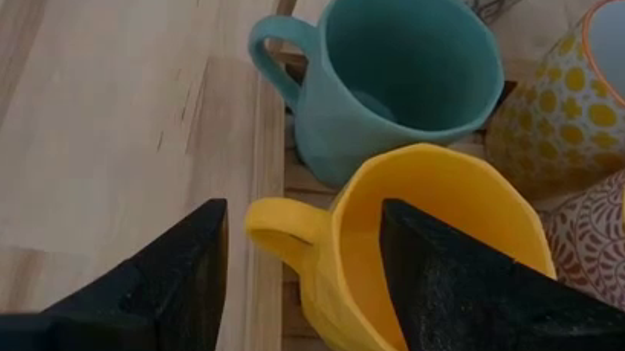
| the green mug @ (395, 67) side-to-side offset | 6 centimeters right |
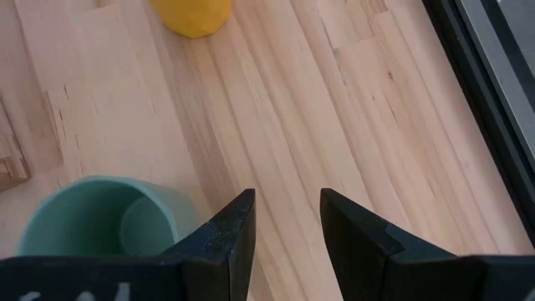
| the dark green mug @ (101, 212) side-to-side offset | 13 centimeters left |
